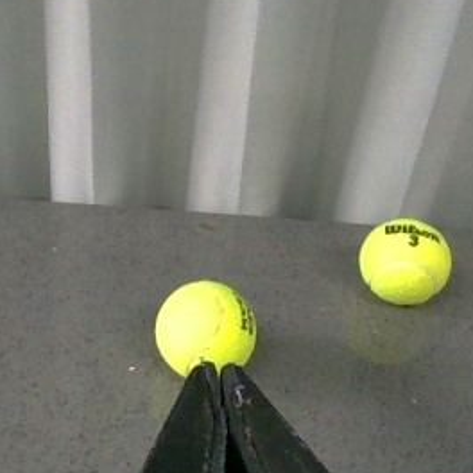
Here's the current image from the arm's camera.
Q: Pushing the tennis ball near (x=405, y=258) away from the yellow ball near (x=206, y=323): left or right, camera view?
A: right
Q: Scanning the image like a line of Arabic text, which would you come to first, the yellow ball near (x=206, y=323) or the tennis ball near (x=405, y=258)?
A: the tennis ball
